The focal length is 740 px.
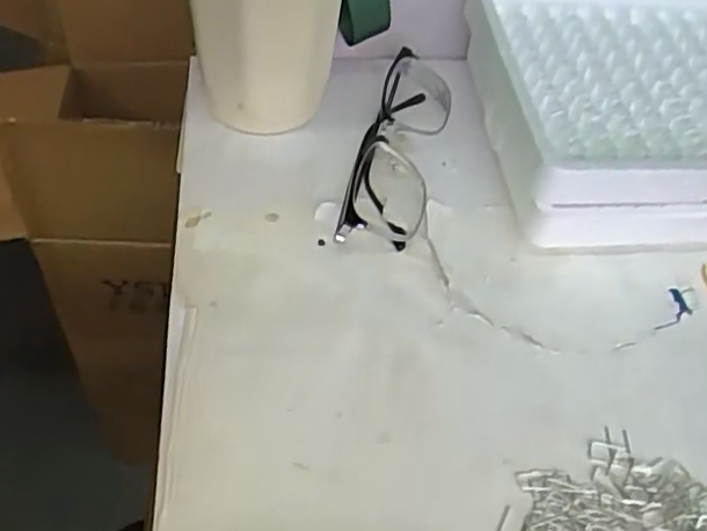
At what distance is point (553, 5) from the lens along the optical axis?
0.423 metres

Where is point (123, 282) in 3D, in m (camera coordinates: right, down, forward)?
(-0.242, 0.018, 0.775)

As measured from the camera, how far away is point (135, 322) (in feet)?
2.697

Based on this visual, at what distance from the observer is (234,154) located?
1.335 ft

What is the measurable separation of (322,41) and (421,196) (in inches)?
4.59

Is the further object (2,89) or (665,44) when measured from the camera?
(2,89)

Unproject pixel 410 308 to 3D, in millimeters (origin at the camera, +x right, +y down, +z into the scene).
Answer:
(26, 20, 340)

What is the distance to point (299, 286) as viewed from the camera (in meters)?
0.343

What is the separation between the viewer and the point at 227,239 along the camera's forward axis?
0.362 metres

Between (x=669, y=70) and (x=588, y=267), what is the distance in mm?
128

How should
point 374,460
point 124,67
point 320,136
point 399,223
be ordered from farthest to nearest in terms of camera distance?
point 124,67, point 320,136, point 399,223, point 374,460

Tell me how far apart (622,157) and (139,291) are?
568 mm

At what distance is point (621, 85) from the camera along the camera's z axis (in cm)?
38.9

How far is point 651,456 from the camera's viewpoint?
30.4 centimetres

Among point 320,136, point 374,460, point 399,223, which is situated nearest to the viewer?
point 374,460

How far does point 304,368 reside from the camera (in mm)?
317

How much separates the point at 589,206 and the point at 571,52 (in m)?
0.104

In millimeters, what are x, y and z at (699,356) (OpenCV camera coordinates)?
(160, 42, 340)

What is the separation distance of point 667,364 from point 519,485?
0.098 m

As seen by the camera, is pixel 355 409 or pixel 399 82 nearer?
pixel 355 409

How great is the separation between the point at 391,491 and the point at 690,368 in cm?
15.3

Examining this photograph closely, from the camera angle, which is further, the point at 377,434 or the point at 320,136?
the point at 320,136

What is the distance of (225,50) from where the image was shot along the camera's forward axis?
1.422 ft
